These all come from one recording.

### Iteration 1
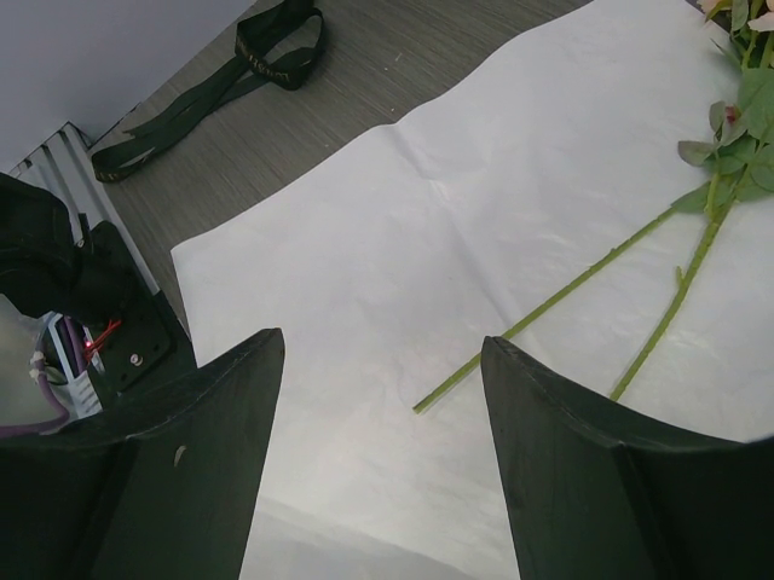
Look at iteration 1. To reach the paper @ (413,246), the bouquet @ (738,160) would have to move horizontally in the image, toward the left.

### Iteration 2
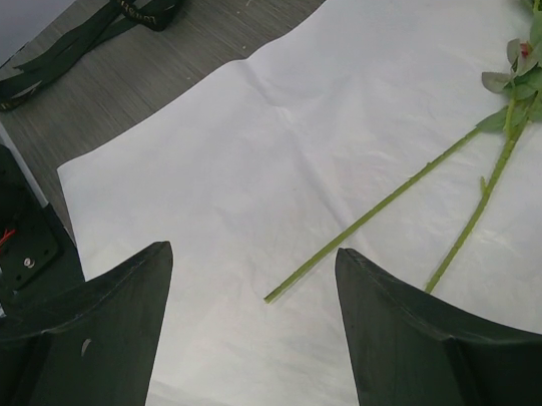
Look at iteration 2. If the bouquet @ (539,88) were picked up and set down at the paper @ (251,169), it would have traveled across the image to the left.
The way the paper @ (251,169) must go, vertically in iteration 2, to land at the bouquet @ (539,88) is up.
